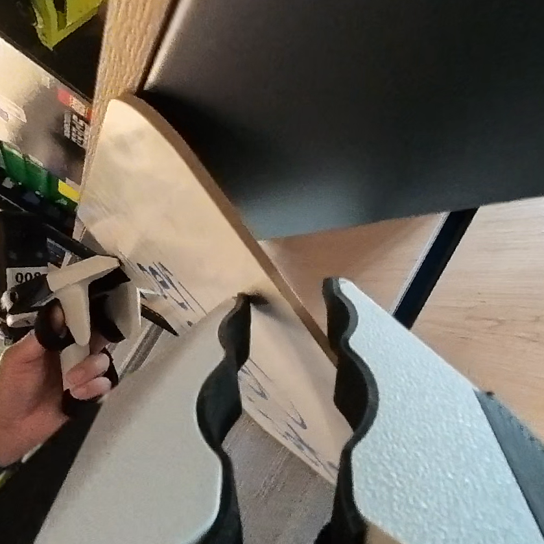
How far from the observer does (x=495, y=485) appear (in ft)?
0.238

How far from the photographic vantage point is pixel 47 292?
403 mm

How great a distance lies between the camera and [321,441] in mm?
187

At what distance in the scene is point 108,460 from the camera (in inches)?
3.14

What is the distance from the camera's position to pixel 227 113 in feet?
0.379

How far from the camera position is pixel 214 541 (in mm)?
67

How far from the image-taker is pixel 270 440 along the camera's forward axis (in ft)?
4.426

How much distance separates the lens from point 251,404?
0.774ft

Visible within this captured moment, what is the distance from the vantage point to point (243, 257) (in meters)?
0.140
